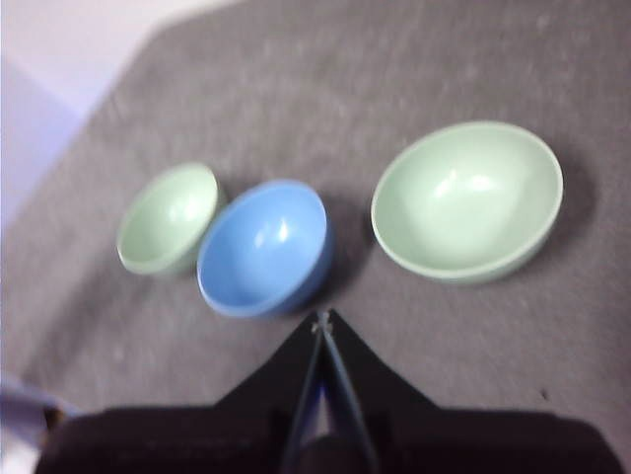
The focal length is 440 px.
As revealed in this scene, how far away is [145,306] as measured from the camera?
1.664 ft

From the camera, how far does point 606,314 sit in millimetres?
291

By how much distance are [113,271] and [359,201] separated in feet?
1.11

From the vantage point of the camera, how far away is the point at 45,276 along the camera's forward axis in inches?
25.29

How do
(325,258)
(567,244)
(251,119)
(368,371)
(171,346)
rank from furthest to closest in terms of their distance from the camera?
(251,119) → (171,346) → (325,258) → (567,244) → (368,371)

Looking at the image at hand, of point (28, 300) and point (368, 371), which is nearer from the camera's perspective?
point (368, 371)

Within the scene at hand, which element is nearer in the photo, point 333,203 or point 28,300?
point 333,203

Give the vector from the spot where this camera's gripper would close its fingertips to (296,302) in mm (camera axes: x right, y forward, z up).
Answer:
(-23, 239, -30)

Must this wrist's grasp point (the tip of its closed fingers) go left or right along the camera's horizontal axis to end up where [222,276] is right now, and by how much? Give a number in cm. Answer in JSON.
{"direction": "left", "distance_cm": 9.9}

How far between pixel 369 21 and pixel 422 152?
12.40 inches

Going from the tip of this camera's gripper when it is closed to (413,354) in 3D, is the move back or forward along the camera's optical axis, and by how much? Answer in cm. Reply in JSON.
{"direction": "forward", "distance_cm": 20.3}

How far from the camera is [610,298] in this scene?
0.29 m

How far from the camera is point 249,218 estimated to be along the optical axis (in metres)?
0.45

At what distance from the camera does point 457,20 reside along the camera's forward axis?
51.9 centimetres

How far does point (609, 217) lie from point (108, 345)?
0.50 metres

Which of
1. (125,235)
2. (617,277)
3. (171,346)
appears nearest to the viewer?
(617,277)

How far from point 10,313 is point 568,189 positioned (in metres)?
0.71

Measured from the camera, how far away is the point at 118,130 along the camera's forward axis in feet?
2.60

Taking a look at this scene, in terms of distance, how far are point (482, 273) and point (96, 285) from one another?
1.594 ft

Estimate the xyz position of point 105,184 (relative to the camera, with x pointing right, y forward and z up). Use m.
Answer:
(-0.346, 0.708, 0.081)

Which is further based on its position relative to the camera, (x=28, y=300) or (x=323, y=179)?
(x=28, y=300)

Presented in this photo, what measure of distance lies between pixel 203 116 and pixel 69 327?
1.130 feet

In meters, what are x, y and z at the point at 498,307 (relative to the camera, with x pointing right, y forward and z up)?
(0.128, 0.326, -0.053)

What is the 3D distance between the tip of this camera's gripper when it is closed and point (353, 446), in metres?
0.05

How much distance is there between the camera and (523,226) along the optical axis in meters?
0.34

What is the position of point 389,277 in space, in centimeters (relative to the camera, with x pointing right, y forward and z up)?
(5.8, 38.4, -3.7)

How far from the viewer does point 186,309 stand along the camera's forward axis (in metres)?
0.47
